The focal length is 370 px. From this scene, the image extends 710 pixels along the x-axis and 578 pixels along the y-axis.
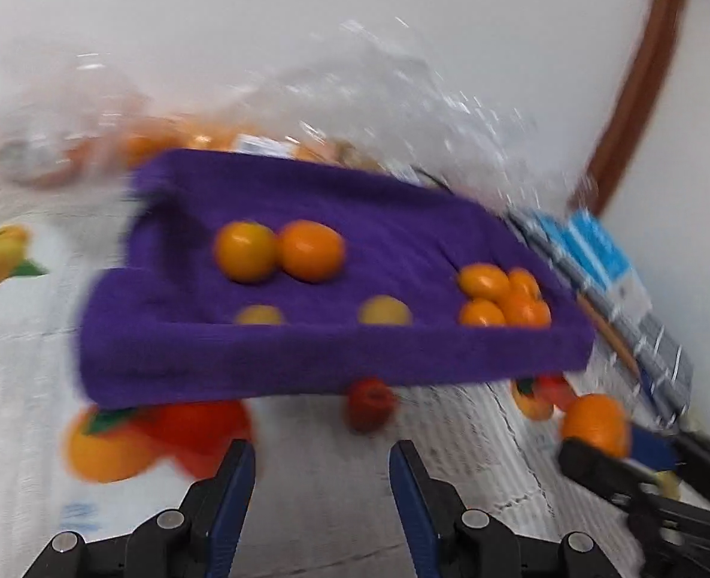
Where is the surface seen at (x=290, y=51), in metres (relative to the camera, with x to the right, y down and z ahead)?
(-0.067, -0.289, 0.370)

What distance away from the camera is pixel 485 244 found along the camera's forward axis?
370 millimetres

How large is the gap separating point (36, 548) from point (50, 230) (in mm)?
211

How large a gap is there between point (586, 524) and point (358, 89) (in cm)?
47.6

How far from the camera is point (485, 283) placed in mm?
268

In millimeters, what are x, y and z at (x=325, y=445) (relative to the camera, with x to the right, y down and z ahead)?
(-12, 66, 147)

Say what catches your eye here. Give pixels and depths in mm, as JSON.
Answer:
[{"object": "purple towel-lined tray", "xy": [328, 353], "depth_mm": 151}]

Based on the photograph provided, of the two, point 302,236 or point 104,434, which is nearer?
point 104,434

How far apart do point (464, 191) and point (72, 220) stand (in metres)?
0.413

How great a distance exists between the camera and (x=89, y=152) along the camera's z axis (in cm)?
22.1

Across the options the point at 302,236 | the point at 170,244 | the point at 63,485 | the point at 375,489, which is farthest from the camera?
the point at 302,236

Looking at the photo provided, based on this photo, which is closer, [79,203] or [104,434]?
[104,434]

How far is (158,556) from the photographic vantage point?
0.051 metres

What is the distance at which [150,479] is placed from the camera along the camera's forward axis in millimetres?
106

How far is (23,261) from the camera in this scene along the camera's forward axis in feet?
0.531

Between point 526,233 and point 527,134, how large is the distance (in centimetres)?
29.3

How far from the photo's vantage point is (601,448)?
0.121 m

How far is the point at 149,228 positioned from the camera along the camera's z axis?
163 mm
